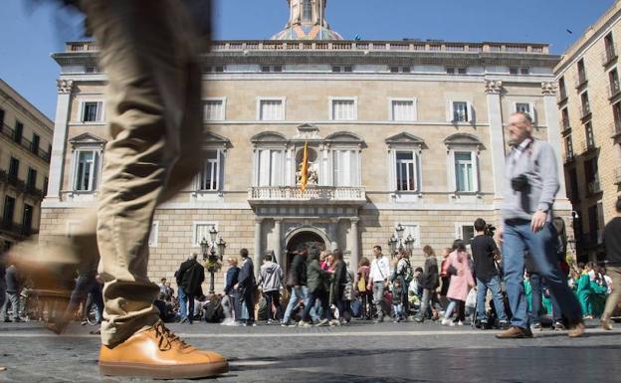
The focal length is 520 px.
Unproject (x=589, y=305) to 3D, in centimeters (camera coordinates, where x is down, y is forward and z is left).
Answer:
(280, 1266, -683)

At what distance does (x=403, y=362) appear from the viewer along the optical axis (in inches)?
82.6

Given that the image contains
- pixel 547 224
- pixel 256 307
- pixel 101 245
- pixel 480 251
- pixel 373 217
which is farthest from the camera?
pixel 373 217

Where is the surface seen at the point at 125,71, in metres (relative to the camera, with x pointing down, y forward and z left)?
(-0.41, 1.74, 0.62)

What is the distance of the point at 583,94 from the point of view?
32.2 metres

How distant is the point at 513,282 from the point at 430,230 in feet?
67.4

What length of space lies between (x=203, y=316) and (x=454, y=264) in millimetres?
8713

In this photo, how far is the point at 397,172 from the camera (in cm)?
2533

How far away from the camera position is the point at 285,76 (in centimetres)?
2638

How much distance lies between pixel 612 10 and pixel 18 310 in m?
32.5

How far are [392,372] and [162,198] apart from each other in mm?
1019

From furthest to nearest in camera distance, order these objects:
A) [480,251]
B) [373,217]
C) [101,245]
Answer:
1. [373,217]
2. [480,251]
3. [101,245]

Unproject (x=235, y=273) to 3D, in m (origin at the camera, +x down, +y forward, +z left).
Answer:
(1.77, 11.24, 1.63)

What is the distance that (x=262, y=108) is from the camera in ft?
85.4

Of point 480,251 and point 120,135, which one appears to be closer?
point 120,135

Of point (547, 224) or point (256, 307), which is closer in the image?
point (547, 224)

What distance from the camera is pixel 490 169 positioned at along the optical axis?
25.4 meters

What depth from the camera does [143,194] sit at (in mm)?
1775

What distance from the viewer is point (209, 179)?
24953 millimetres

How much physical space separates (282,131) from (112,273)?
79.1ft

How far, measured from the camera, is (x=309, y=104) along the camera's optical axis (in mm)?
26047

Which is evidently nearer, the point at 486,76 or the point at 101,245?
the point at 101,245

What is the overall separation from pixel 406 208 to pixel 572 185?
49.9 feet
